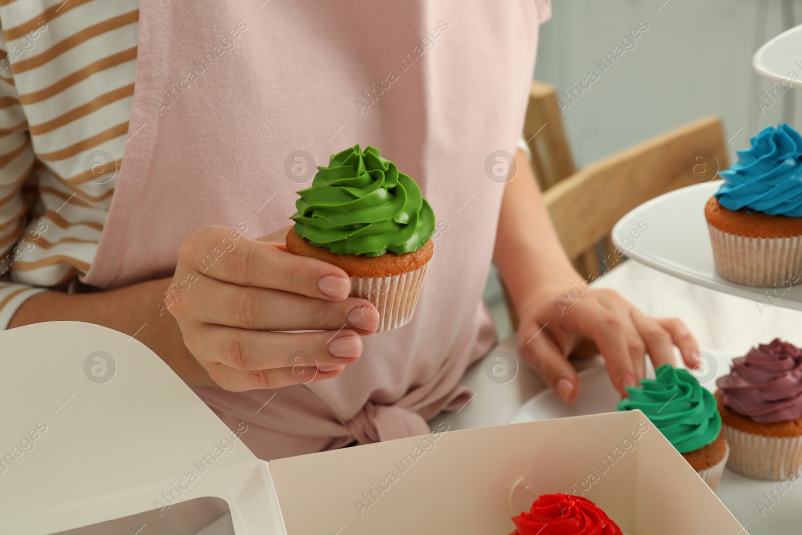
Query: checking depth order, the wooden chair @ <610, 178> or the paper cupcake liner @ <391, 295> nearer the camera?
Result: the paper cupcake liner
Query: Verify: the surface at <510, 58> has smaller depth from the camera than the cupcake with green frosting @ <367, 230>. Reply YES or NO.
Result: NO
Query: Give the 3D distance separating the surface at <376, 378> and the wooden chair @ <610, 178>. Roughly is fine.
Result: about 447 mm
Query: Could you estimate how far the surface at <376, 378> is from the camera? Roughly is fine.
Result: about 607 mm
